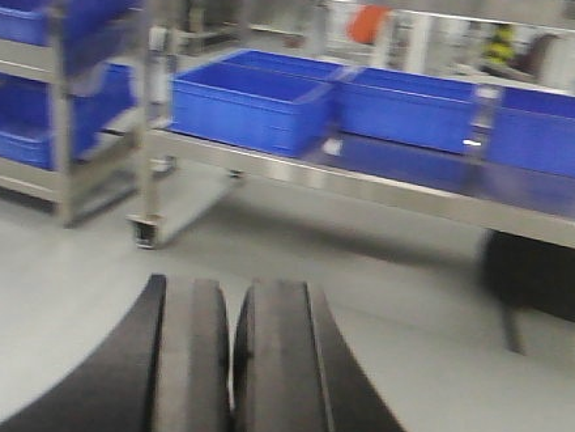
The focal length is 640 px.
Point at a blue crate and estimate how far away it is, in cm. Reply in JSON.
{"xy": [272, 111], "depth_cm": 182.8}
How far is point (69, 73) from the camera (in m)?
2.02
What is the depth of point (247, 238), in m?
2.06
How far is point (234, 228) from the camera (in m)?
2.12
